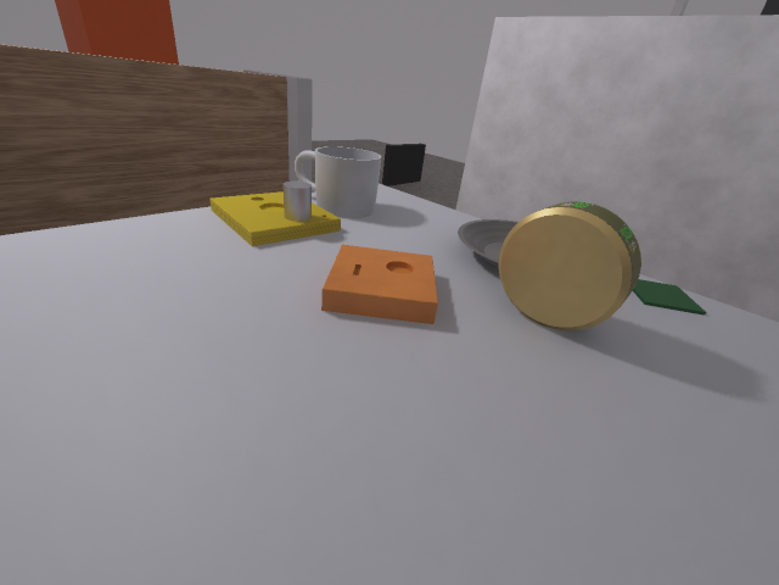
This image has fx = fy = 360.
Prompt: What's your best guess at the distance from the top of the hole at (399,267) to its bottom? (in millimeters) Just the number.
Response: 5

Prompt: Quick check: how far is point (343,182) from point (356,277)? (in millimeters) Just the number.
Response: 176

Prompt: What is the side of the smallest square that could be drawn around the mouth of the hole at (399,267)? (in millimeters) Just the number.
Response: 22

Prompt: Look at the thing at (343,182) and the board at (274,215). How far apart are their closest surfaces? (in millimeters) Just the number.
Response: 12

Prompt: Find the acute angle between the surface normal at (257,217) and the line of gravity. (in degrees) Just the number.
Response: 1

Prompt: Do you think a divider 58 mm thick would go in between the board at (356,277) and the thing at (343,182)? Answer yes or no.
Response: Yes

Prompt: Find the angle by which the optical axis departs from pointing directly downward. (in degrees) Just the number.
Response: 60

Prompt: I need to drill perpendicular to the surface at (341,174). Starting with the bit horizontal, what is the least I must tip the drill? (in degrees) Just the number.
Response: 1

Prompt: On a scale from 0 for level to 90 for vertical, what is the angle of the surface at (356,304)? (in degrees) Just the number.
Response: 90

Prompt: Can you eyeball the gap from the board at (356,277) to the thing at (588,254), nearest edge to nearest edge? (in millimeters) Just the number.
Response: 48

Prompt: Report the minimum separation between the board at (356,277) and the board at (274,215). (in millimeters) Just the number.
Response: 63

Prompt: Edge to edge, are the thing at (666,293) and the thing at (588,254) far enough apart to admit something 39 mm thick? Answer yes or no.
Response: Yes

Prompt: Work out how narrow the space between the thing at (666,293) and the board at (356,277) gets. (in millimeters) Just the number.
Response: 185

